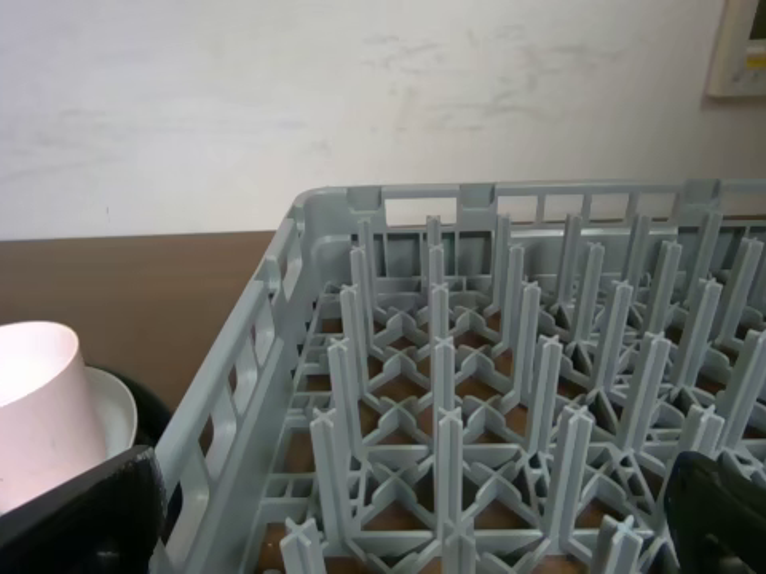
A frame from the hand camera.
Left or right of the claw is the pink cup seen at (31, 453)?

left

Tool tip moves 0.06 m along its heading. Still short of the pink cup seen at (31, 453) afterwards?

Yes.

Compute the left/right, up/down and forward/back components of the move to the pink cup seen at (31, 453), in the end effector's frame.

0.185 m left, 0.108 m down and 0.121 m forward.

